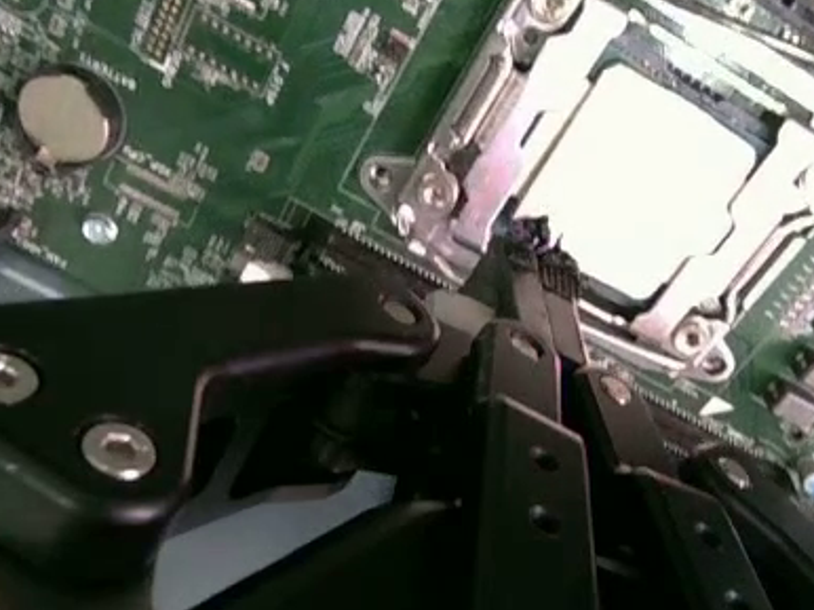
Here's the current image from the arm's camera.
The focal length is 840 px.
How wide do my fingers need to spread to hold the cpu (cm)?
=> 4.2 cm
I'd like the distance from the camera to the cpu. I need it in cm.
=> 17.9 cm
